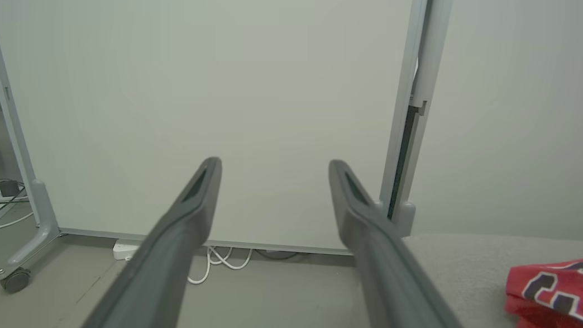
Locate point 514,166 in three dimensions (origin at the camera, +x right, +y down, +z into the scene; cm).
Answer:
(53.3, 0.5, 66.6)

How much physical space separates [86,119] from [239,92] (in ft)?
1.339

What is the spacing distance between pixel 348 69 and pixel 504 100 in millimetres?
353

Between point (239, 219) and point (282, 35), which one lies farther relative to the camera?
point (239, 219)

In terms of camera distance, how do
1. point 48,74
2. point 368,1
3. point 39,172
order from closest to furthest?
point 368,1
point 48,74
point 39,172

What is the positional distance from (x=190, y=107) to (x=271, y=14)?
10.97 inches

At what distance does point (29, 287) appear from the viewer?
682 millimetres

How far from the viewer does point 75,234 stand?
0.814m

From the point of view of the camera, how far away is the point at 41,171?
0.724m

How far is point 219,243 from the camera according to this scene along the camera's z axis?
0.793 m

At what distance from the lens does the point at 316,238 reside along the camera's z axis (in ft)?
2.540

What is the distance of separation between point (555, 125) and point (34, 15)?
1.226 m

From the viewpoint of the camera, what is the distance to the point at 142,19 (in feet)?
1.845

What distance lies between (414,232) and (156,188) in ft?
2.328

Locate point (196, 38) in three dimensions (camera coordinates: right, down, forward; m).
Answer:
(-0.210, -0.275, 0.576)

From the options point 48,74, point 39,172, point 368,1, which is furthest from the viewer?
point 39,172

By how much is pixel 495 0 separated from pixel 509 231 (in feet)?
1.883

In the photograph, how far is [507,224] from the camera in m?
0.734

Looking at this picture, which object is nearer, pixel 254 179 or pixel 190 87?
pixel 190 87

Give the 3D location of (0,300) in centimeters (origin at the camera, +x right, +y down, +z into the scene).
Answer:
(-75.1, 35.6, 63.7)

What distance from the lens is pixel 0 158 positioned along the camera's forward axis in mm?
1529

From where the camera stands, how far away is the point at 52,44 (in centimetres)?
58.7

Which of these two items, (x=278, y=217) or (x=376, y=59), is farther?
(x=278, y=217)
